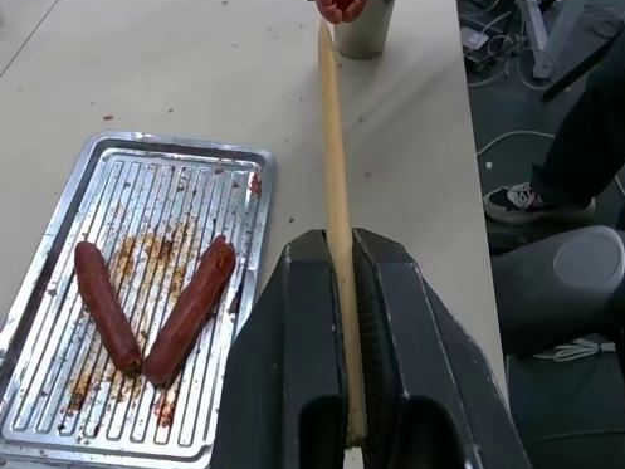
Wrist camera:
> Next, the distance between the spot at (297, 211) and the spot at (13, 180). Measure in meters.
around 0.206 m
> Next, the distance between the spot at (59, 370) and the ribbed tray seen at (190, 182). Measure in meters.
around 0.141 m
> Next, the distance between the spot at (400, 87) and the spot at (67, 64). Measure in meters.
around 0.290 m
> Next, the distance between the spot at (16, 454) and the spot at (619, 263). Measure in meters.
around 0.429 m
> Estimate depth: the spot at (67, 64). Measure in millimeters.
around 424 mm
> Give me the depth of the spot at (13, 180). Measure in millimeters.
around 344 mm
